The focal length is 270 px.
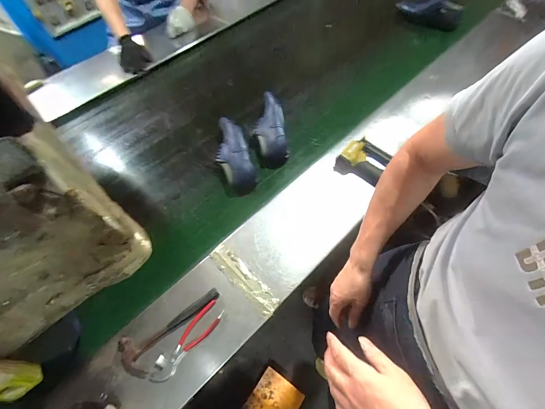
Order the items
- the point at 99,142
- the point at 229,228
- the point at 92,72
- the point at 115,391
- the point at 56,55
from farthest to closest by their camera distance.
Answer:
the point at 56,55 > the point at 92,72 > the point at 99,142 > the point at 229,228 > the point at 115,391

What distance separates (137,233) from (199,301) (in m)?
0.39

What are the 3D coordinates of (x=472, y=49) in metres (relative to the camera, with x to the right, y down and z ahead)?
(0.873, -0.677, 1.168)

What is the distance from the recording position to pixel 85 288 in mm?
303

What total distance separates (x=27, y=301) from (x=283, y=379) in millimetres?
1093

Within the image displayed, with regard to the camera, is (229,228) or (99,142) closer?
(229,228)

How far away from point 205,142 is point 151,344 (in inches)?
23.83

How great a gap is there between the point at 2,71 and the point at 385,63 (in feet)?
5.32

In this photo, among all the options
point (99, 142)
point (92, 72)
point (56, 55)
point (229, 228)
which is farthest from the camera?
point (56, 55)

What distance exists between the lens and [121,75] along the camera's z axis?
1.15 metres

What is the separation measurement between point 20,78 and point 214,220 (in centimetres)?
110.2

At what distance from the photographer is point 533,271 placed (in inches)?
8.53

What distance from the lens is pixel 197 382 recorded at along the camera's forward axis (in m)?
0.61

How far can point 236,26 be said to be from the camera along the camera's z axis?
1161mm

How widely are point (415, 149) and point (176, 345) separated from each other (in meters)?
0.65

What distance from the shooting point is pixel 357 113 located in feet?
4.59

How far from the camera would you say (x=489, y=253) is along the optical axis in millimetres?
262

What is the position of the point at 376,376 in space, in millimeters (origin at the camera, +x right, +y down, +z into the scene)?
(119, 195, 305)

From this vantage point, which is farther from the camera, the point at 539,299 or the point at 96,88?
the point at 96,88

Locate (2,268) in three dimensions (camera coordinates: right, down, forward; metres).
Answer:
(-0.219, 0.052, 0.216)

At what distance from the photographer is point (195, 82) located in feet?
3.49

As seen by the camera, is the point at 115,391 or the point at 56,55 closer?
the point at 115,391

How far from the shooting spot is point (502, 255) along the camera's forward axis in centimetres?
24.6
